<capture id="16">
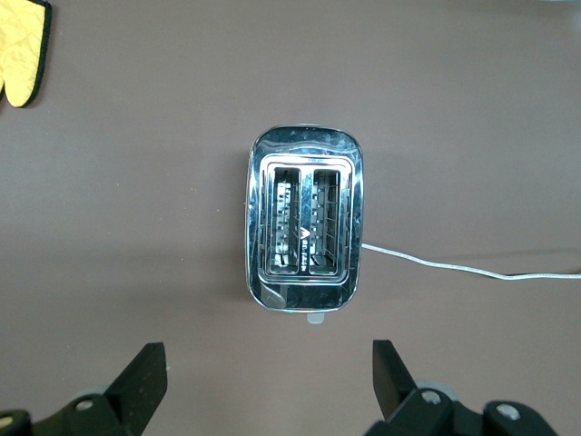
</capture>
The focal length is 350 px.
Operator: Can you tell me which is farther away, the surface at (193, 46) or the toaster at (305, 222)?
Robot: the surface at (193, 46)
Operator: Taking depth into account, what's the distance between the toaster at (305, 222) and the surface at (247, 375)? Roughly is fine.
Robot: 364 mm
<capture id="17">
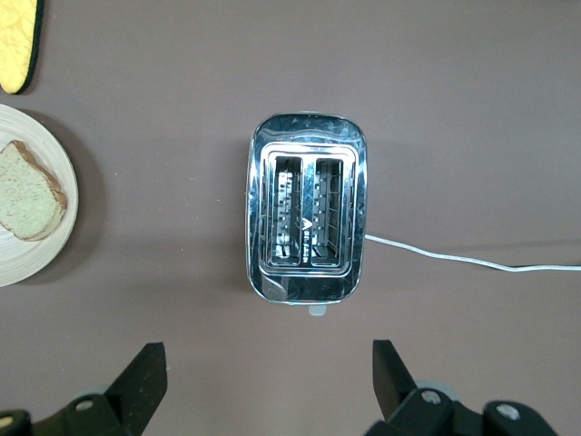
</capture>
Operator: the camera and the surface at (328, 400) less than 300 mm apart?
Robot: nope
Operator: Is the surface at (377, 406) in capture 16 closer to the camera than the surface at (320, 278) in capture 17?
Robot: nope
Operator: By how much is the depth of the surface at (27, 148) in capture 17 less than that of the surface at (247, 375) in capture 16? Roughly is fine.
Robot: 88 mm
